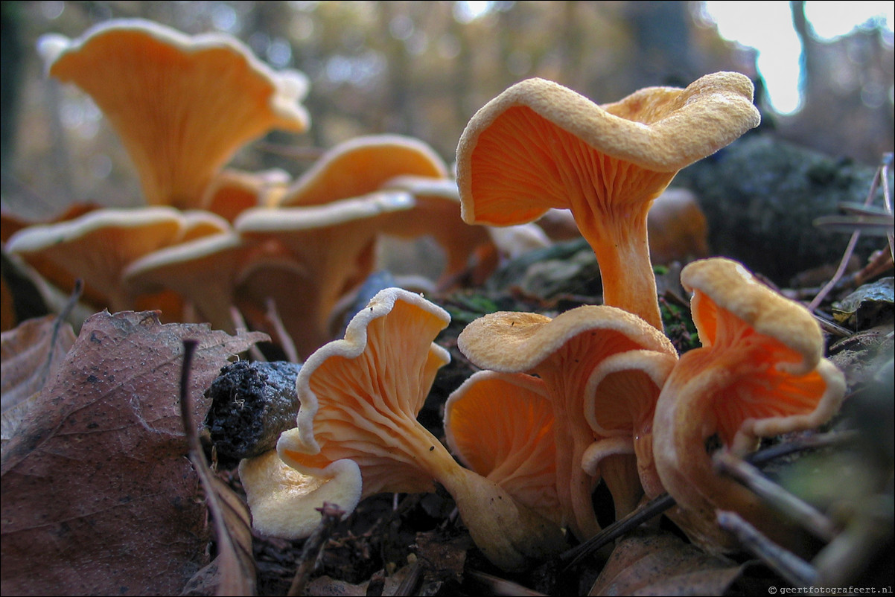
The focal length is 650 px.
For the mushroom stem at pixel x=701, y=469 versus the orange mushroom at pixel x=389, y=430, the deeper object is the orange mushroom.
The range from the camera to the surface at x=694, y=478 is four inches.
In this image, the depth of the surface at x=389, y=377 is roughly five inches.
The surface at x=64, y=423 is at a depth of four inches.
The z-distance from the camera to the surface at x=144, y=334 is five inches.
